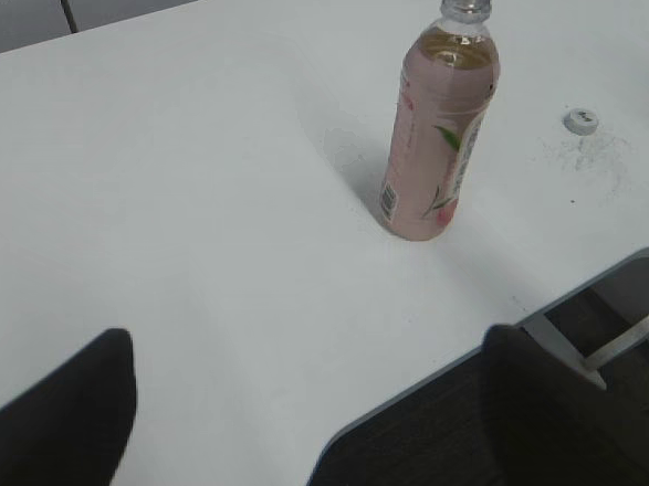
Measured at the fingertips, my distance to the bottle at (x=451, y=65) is 26 cm.
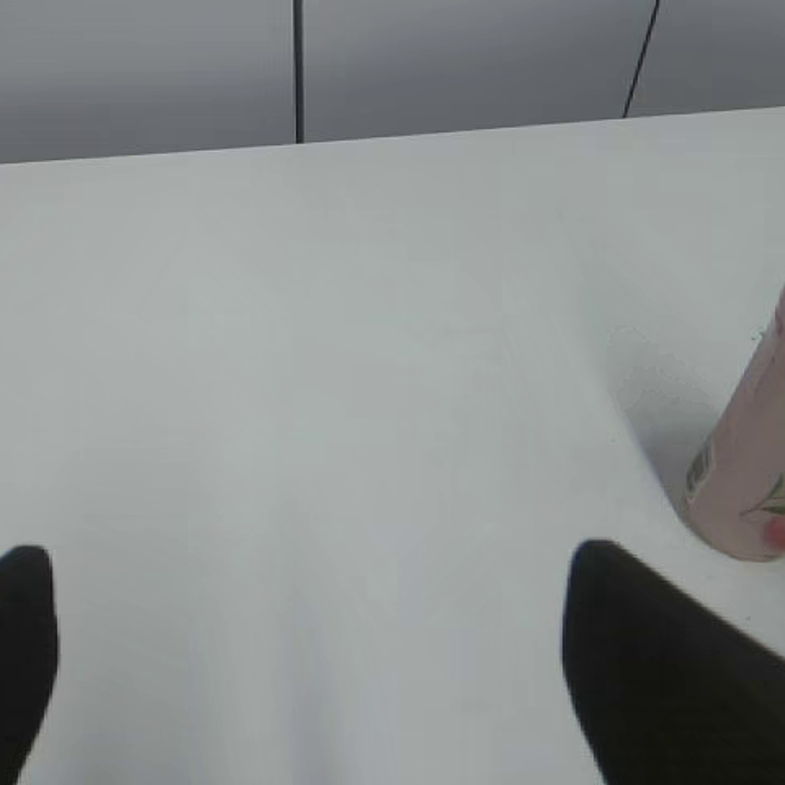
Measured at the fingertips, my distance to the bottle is 33 cm.
